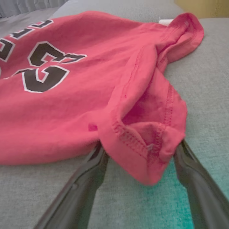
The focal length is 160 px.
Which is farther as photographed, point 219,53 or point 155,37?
point 155,37

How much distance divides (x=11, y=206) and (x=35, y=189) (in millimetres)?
18

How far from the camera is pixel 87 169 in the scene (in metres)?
0.080

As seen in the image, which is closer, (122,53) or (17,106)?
(17,106)

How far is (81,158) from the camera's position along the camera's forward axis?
0.121 meters

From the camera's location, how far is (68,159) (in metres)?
0.122

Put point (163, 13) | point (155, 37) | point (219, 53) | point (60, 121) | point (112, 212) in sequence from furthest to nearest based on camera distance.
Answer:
point (163, 13) → point (155, 37) → point (219, 53) → point (60, 121) → point (112, 212)

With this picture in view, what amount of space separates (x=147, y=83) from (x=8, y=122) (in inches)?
5.05

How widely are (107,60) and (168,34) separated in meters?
0.108

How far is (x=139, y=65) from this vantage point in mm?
150

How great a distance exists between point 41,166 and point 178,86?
0.467ft

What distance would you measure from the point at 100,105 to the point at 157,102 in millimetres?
50

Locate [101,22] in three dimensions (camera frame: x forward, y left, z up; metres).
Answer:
(0.263, 0.020, 0.144)

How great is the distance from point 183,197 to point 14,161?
12.4 centimetres

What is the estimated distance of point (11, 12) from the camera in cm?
325.3

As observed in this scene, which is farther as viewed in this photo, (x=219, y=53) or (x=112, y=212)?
(x=219, y=53)

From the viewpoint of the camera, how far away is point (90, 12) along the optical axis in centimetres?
26.5

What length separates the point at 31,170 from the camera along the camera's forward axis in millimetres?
122

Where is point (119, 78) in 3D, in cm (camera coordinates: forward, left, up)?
(15.3, -0.5, 3.4)

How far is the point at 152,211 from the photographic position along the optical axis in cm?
8.7

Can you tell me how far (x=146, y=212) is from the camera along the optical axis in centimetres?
8.8

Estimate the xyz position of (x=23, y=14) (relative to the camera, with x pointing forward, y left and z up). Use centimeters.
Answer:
(311.1, 160.4, 176.2)

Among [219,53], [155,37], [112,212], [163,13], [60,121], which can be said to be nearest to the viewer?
[112,212]
